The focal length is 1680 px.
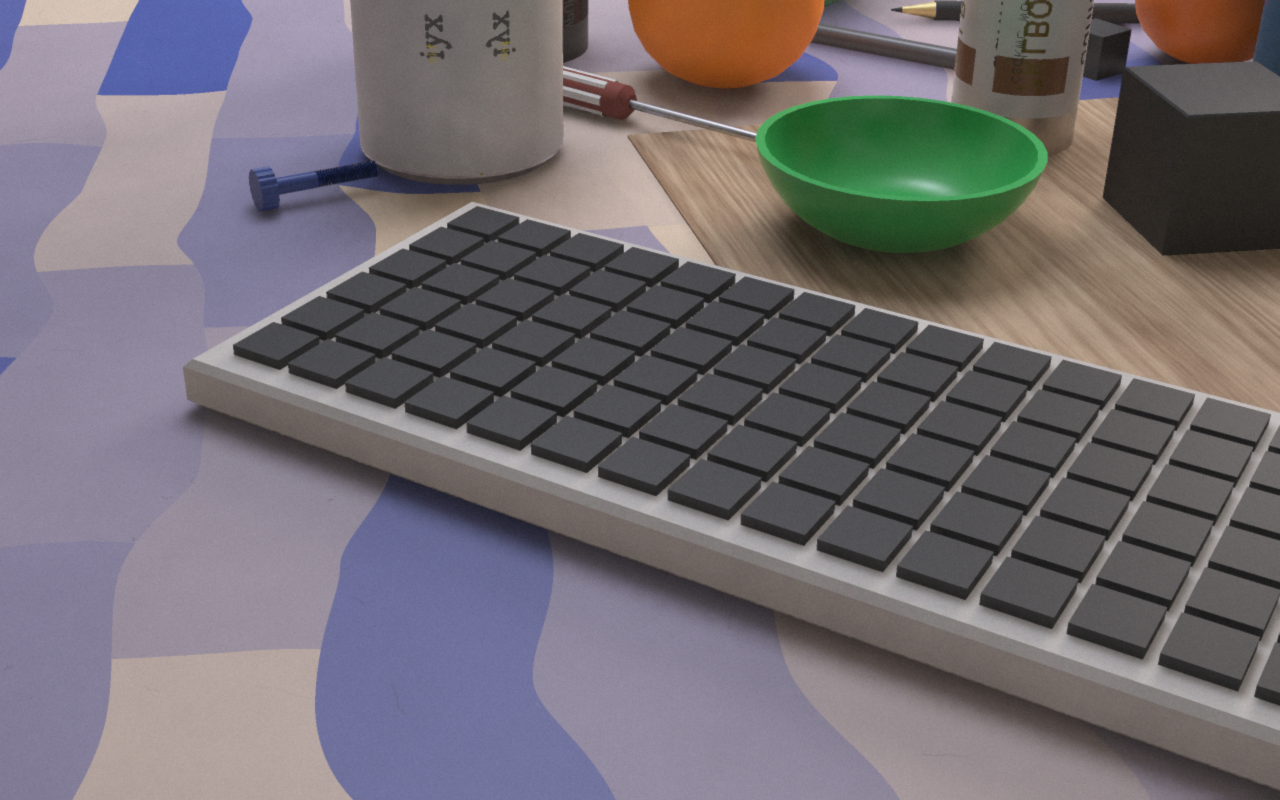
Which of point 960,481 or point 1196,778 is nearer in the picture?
point 1196,778

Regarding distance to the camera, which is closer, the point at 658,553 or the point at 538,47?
the point at 658,553

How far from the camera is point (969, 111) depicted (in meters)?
0.576

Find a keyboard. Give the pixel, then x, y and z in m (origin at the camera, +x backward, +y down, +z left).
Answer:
(812,463), at (-0.398, 0.015, -0.041)

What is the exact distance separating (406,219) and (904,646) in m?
0.270

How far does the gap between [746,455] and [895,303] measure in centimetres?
13.0

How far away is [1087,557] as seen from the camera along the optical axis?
366mm

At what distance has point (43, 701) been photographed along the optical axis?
346mm

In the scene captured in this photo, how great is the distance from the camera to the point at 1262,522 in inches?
14.92

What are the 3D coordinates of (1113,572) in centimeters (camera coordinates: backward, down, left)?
(-36.1, 3.7, -10.2)

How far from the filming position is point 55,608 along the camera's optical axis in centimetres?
37.4

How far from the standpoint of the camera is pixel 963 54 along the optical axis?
0.616m

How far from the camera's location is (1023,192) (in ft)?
1.715

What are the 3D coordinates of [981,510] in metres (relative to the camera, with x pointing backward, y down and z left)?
(-0.381, 0.025, -0.078)

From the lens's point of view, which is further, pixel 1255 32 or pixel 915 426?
pixel 1255 32

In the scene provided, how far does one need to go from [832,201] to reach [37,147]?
298 millimetres

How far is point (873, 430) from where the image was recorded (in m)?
0.412

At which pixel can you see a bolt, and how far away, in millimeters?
(274, 188), 560 millimeters

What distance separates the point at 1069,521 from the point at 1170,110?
8.08 inches
